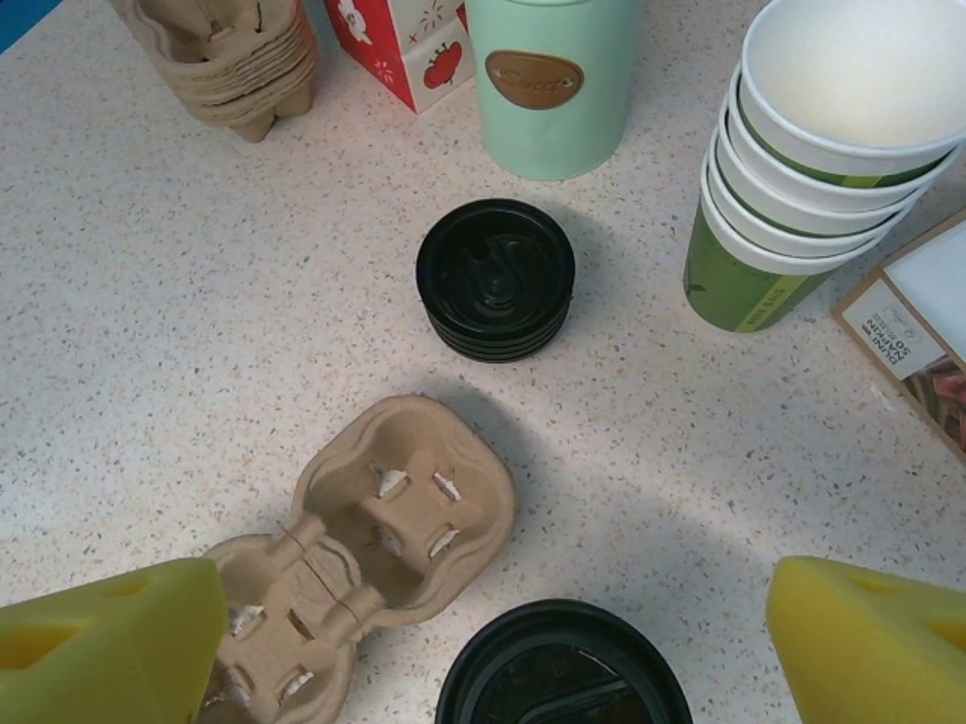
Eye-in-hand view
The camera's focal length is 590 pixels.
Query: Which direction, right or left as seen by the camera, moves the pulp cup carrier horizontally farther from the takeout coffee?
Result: left
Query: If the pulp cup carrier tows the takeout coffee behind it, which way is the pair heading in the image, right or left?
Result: left
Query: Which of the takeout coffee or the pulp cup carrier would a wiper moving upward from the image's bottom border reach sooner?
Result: the takeout coffee
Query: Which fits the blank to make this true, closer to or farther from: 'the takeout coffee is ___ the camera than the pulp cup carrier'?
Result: closer to
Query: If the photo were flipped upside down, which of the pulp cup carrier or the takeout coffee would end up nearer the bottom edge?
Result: the pulp cup carrier
